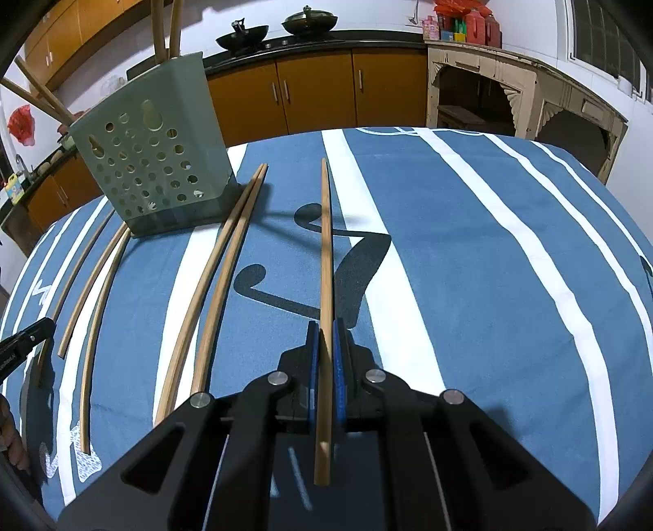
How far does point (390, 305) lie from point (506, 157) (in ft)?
0.984

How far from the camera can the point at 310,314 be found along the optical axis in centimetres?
14.0

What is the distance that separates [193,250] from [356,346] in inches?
6.17

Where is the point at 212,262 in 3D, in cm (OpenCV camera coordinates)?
(-8.3, -0.2, 17.0)

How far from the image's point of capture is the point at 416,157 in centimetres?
25.5

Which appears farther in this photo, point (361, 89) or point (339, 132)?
point (361, 89)

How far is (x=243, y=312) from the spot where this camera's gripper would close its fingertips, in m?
0.054

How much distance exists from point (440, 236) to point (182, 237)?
0.706ft

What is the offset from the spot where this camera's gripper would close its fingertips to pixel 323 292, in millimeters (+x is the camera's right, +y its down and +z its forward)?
(-3, -21, 17)

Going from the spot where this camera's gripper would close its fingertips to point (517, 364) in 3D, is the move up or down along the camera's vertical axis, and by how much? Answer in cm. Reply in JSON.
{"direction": "down", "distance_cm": 1.9}

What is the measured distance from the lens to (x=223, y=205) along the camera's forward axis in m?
0.201

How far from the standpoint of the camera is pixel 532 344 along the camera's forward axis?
0.352 ft

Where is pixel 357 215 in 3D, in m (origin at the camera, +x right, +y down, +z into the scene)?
(0.024, -0.039, 0.193)

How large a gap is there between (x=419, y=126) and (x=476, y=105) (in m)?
0.403

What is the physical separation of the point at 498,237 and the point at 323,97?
128.3cm

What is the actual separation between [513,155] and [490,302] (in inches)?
11.05

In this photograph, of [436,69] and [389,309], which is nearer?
[389,309]

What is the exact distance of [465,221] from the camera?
0.588 ft

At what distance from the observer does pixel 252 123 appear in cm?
117.7

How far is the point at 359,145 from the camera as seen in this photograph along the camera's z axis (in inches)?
10.99

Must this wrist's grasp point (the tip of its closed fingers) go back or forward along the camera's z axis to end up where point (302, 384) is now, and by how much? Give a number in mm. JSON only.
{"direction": "back", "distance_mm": 55}

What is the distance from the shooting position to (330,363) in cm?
11.6

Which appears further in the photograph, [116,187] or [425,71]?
[425,71]

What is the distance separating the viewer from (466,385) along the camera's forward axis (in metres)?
0.103

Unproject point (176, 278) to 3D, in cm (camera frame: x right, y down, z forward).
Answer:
(-11.5, 1.0, 16.8)

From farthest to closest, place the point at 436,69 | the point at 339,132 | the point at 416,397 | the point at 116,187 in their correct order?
the point at 436,69
the point at 339,132
the point at 116,187
the point at 416,397

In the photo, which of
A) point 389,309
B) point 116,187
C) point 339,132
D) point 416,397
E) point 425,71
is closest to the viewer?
point 416,397
